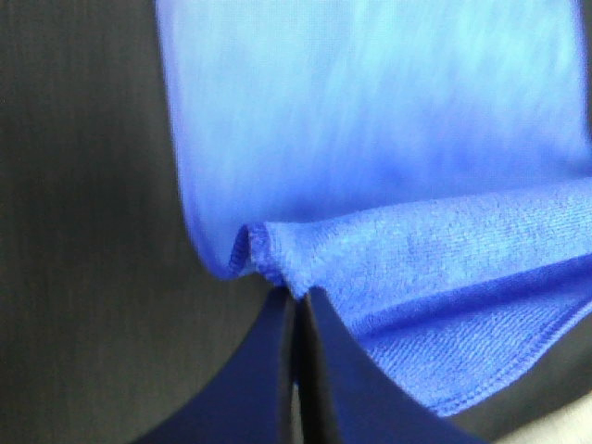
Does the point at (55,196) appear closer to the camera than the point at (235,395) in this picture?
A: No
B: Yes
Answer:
A
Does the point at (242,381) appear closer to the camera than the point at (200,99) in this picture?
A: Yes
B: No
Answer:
A
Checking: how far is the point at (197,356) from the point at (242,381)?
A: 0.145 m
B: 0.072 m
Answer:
A
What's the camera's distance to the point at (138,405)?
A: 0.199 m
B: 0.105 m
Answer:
A
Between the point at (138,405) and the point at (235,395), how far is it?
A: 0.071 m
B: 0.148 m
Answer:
B
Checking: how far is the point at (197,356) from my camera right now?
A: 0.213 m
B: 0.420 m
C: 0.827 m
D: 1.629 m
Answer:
A
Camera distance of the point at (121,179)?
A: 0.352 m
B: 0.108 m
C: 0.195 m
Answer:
C
